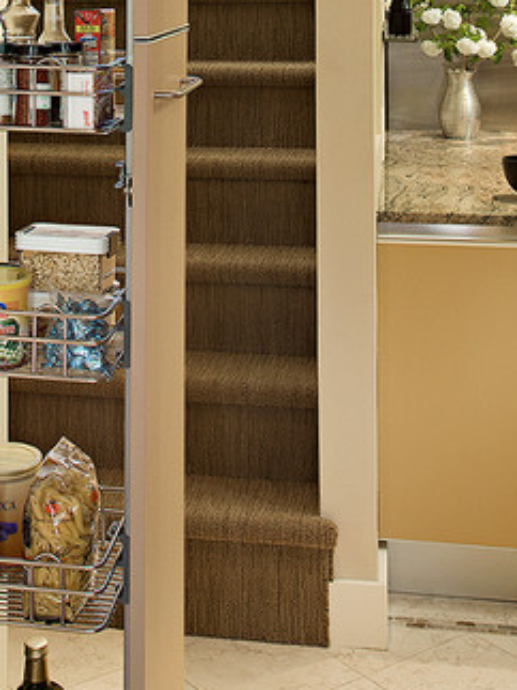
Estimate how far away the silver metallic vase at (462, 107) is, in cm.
450.4
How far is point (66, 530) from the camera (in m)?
1.612
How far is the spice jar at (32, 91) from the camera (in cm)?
157.6
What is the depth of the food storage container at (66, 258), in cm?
164.9
